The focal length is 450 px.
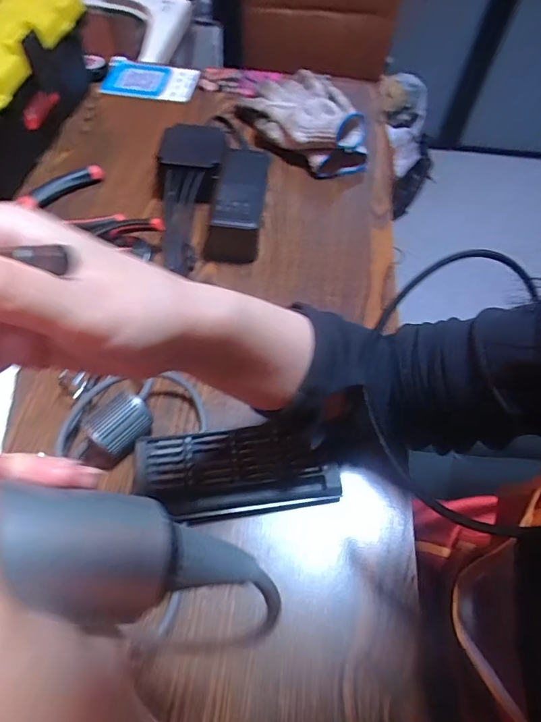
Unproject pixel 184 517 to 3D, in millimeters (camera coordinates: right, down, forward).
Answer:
(-63, 115, 331)

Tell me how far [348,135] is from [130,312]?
479mm

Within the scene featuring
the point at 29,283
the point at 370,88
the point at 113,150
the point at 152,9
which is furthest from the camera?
the point at 370,88

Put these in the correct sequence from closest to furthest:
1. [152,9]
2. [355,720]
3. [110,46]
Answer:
[355,720] < [152,9] < [110,46]

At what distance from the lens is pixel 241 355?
0.228 m

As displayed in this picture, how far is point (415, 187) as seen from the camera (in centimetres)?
143.8

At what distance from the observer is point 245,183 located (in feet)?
1.553

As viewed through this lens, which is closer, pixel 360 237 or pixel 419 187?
pixel 360 237

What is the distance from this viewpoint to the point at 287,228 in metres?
0.512

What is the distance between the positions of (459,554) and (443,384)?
0.888 feet

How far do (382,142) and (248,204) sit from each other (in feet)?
0.708

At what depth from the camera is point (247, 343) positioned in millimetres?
221

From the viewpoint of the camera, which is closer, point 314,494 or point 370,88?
point 314,494

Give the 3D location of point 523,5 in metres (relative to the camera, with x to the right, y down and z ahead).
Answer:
(0.614, -0.864, 1.095)

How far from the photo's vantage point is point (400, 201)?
1434 mm

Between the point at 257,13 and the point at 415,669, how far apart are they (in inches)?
48.45

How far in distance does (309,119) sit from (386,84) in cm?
86.4

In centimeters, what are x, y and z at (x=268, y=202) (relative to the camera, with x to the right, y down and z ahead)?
(-0.3, -18.3, 52.3)

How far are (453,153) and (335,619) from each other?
150.9cm

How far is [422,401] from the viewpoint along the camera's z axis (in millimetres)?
302

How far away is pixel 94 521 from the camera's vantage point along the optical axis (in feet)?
0.445

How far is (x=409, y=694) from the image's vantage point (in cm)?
29.2
